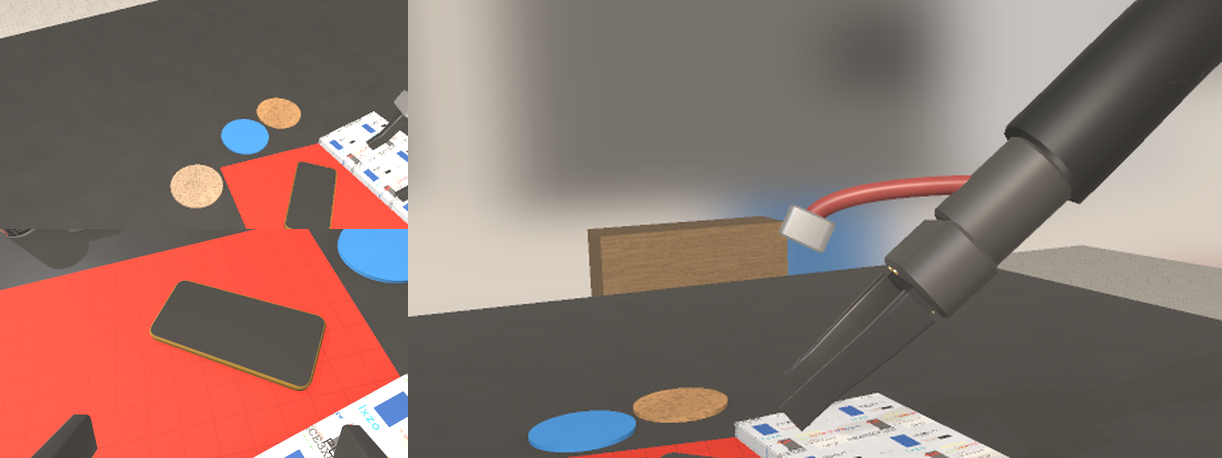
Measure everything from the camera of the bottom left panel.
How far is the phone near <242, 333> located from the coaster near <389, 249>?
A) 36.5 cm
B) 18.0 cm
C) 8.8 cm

B)

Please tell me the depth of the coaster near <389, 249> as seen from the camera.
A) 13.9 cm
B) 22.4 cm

B)

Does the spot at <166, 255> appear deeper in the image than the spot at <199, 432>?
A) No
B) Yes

B)

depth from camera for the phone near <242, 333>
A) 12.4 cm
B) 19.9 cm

B)

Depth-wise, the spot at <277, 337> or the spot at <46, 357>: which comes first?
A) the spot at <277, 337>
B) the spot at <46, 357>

A)

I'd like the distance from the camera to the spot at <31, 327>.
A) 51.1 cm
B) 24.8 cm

B)

